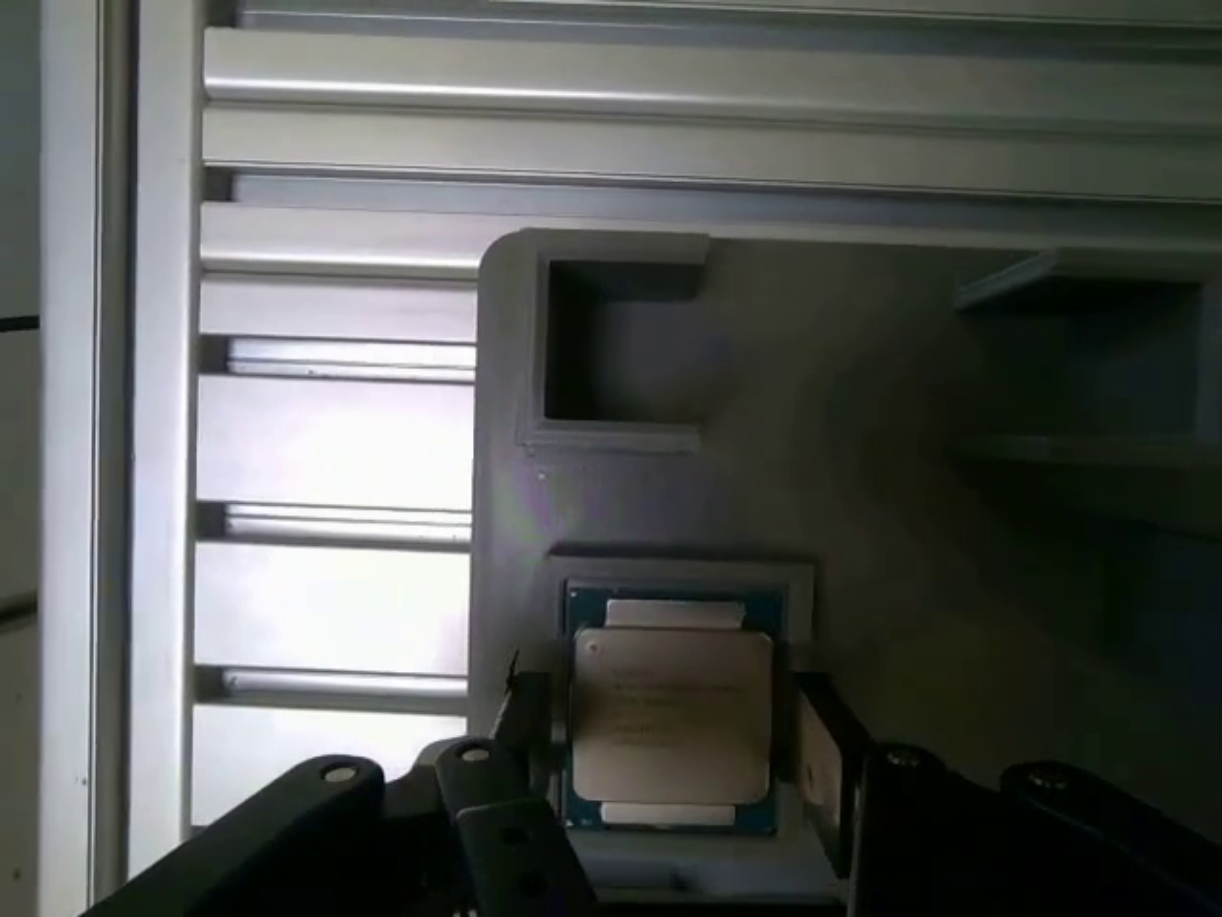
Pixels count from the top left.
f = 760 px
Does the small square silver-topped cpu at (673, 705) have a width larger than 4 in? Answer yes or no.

No

